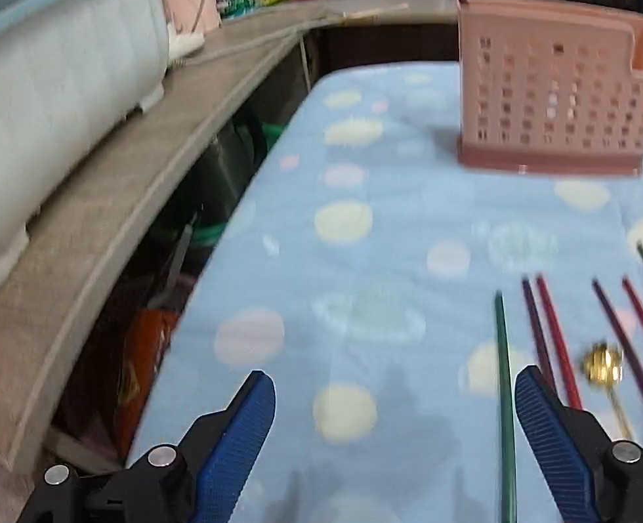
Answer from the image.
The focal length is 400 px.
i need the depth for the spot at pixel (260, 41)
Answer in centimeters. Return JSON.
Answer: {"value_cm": 51.7}
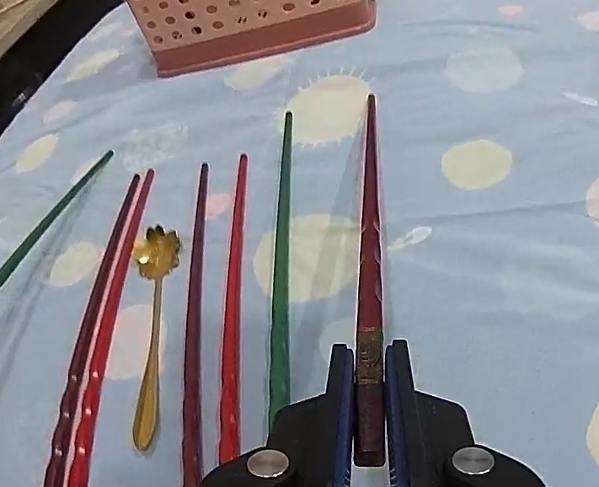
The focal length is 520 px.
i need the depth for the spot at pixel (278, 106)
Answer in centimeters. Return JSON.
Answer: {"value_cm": 33.0}
